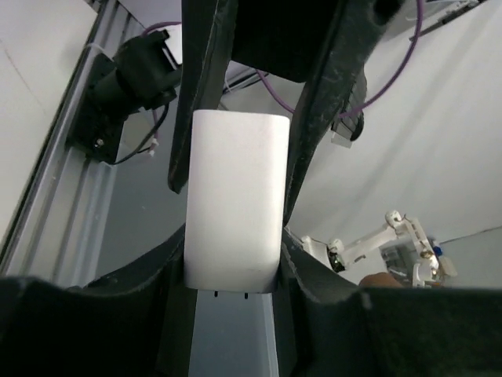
Figure out the length of the white block @ (239, 148).
About 2.1in.
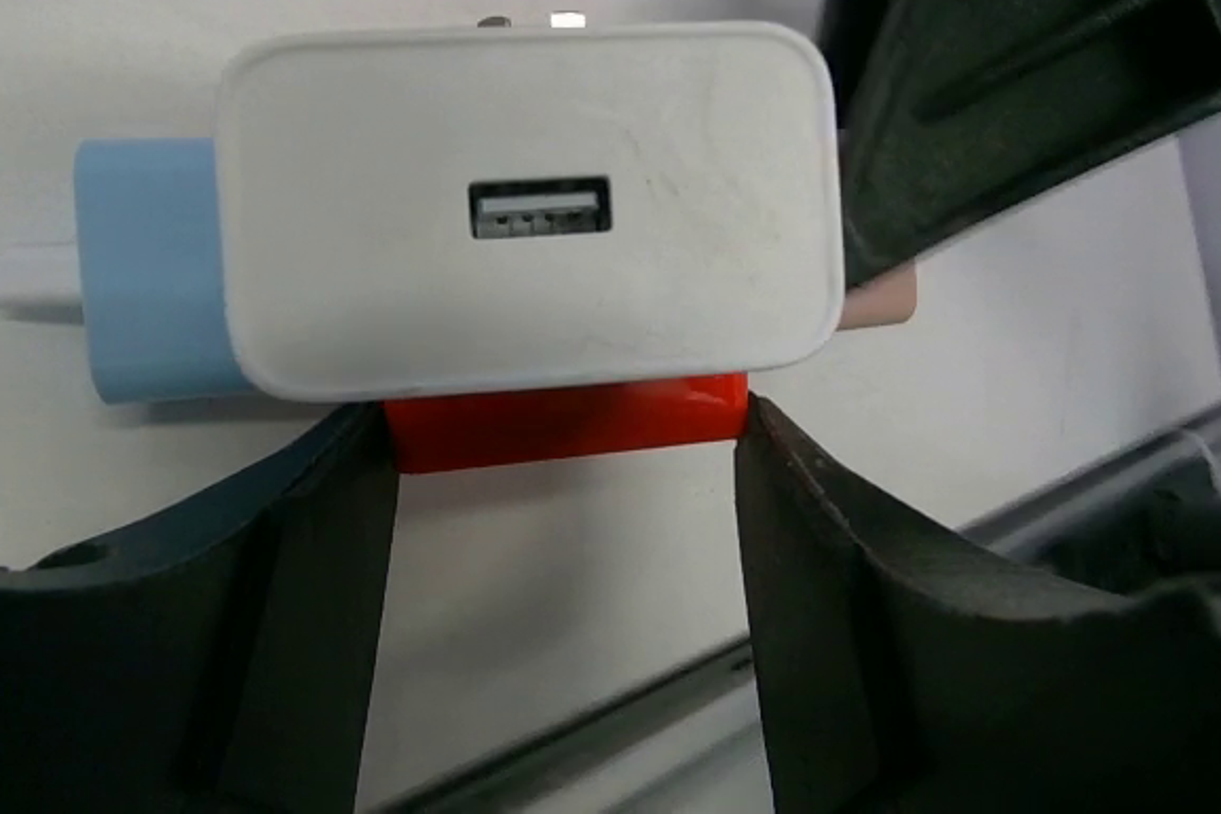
Figure out the length of the white charger @ (470, 210).
About 2.2in.
